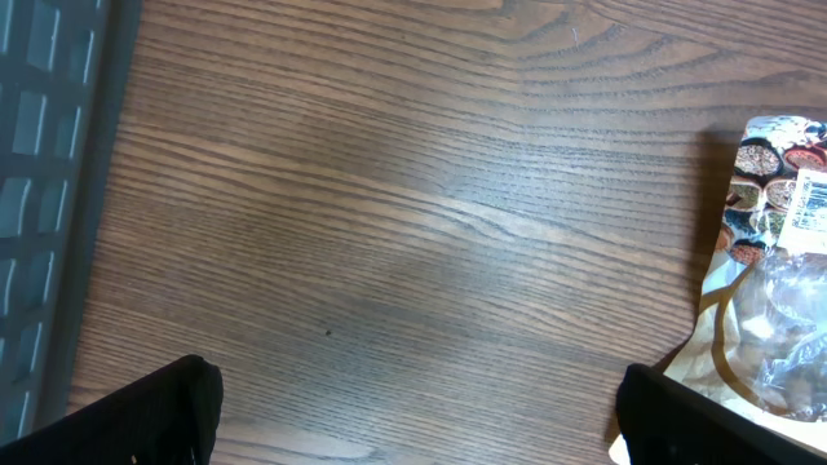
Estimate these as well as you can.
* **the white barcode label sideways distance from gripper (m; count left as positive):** -0.191
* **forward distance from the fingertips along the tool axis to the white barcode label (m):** 0.112
